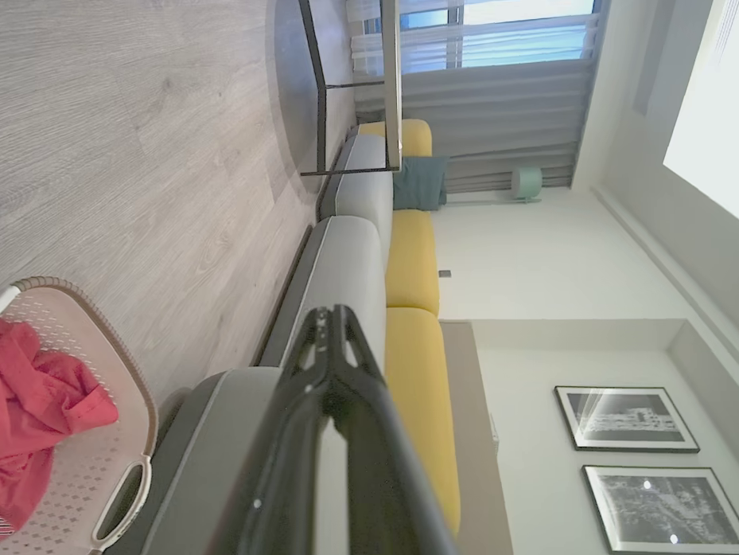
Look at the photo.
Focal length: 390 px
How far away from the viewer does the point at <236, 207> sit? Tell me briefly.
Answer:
4ft.
